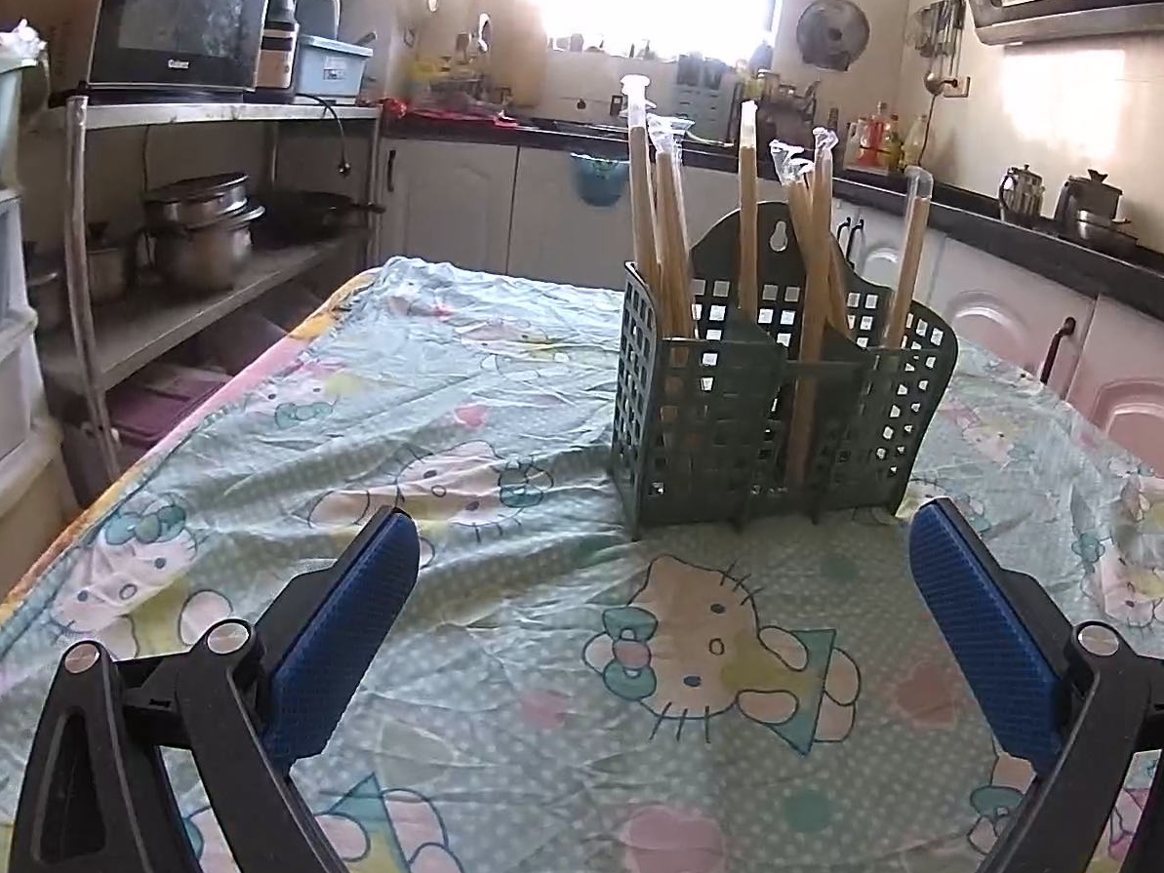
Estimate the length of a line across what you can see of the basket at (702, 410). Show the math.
Real size ≈ 17.4 cm
Edges: (765, 203), (793, 511)
Size in the image = √((793 − 765)² + (511 − 203)²) = 309 px
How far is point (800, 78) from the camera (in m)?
2.123
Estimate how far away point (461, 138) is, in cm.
159.4
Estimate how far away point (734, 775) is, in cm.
16.7
